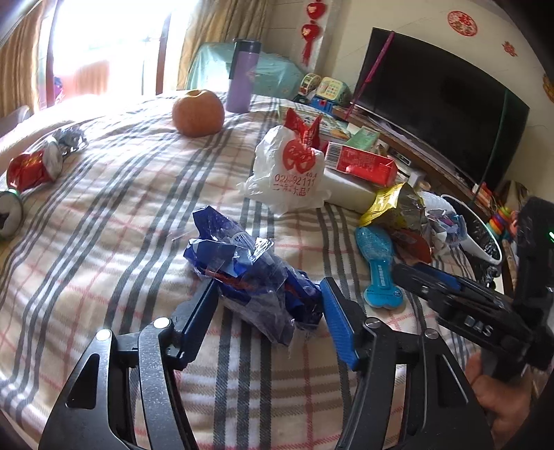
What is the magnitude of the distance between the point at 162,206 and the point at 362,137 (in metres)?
0.293

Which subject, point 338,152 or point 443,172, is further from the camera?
point 443,172

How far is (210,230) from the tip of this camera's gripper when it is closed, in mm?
48

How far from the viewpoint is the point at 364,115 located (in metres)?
1.340

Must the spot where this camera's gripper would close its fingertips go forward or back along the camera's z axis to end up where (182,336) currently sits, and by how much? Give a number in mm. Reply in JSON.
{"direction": "back", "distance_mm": 62}

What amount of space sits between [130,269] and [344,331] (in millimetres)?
144

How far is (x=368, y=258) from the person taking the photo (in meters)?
0.186

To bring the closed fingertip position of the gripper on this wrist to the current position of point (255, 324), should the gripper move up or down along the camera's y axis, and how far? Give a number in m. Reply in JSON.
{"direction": "down", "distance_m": 0.022}

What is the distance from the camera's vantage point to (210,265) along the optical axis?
114 mm

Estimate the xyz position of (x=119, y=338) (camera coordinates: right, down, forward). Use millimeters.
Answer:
(-60, 45, 63)

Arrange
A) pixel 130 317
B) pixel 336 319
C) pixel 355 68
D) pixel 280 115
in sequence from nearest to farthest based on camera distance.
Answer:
1. pixel 336 319
2. pixel 130 317
3. pixel 280 115
4. pixel 355 68

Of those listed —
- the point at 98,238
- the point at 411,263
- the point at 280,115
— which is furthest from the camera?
the point at 280,115

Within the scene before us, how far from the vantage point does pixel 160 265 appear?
0.471 ft

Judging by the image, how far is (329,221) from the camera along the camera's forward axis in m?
0.213

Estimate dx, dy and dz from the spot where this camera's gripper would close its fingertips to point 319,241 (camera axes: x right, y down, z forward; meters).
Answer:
(0.048, -0.022, 0.061)

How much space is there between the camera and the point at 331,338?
12.9 cm

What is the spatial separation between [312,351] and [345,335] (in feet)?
0.202

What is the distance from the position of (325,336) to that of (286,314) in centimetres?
4.3

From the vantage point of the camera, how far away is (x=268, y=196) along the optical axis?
20.3cm

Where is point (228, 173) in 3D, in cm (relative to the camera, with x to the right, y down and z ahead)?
(-4.5, -6.3, 24.3)

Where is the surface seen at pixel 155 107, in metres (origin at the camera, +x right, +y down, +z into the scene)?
(-0.273, -0.294, 0.413)

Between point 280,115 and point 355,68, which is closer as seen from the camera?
point 280,115

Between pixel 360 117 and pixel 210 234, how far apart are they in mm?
1517

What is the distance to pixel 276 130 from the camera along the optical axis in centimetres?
18.0

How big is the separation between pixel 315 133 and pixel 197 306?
267 mm

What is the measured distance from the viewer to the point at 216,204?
8.08 inches
